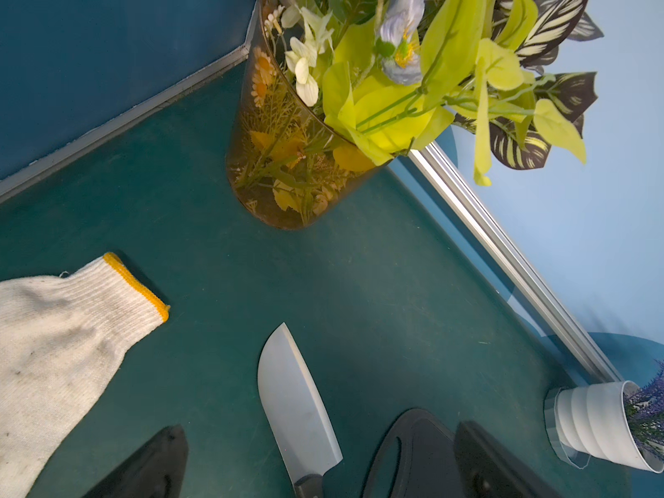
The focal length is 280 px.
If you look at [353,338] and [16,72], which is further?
[353,338]

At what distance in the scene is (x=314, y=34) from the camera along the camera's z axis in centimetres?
21.0

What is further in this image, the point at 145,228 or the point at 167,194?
the point at 167,194

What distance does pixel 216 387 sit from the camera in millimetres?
254

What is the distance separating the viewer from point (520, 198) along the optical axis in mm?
448

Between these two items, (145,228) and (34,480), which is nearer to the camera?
(34,480)

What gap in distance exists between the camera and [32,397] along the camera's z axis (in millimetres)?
187

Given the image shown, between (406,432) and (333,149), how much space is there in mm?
327

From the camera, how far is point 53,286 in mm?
212

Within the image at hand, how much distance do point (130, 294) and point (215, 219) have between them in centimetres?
10.6

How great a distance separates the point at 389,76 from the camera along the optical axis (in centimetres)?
19.4

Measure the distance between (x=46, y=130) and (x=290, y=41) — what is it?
233 mm

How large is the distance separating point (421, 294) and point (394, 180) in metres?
0.182

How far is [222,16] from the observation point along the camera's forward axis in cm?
34.6

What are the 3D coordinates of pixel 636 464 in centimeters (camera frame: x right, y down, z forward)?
(46.2, 30.5, 42.4)

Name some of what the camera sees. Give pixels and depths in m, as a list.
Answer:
- board [415,457]: 0.343 m
- vase [286,172]: 0.280 m
- glove [14,353]: 0.189 m

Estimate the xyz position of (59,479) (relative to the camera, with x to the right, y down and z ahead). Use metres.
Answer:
(-0.198, 0.156, 0.186)

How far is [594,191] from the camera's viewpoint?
0.398 meters
